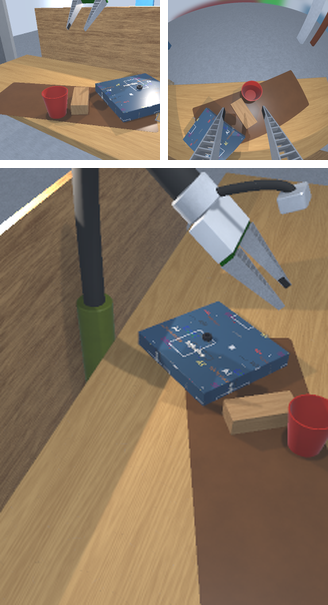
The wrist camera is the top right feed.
Q: How far off is the cup located at (251, 90) from whoever took this picture? Give it in centimetres. Roughly is fine.
A: 43 centimeters.
Q: farther from camera: the box located at (202, 126) than point (258, 73)?
A: No.
Q: Estimate the distance from the camera to the block located at (244, 113). Give it in centimetres. Roughly is fine.
A: 35 centimeters.
Q: Verify: point (221, 18) has smaller depth from the camera than point (256, 119).
A: No.
Q: If I'm looking through this camera, how far away is point (231, 113)? Give it in centimetres. Roughly is fine.
A: 38 centimeters.
